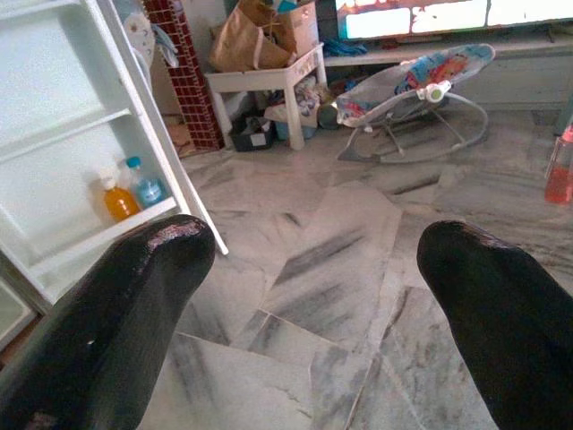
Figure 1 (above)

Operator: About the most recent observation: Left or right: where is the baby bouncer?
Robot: right
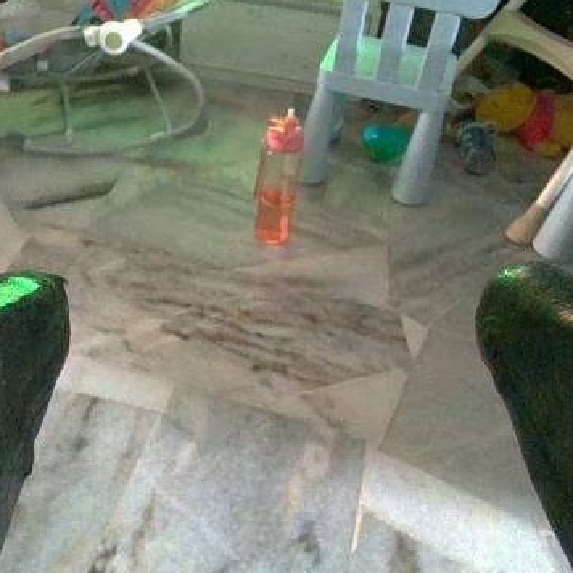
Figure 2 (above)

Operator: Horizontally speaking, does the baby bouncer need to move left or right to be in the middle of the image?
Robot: right
